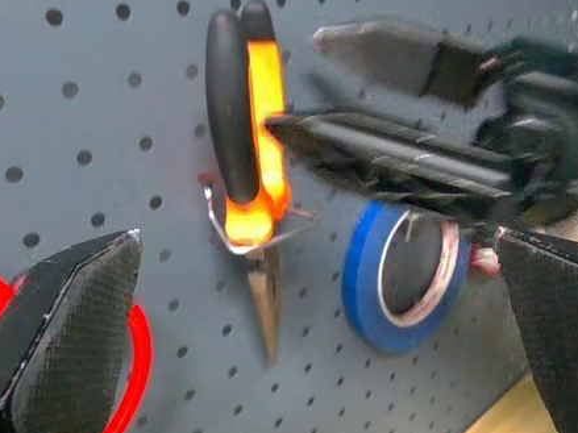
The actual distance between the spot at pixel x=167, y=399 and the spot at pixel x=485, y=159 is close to 173 mm.
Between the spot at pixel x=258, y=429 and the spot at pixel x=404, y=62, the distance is 202 mm.
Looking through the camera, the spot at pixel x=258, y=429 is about 281 mm away.
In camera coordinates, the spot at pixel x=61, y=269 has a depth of 78 mm.
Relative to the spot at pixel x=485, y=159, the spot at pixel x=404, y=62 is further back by 53 mm.
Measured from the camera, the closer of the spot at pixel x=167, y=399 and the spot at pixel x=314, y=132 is the spot at pixel x=314, y=132.
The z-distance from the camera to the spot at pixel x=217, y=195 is 224 mm.
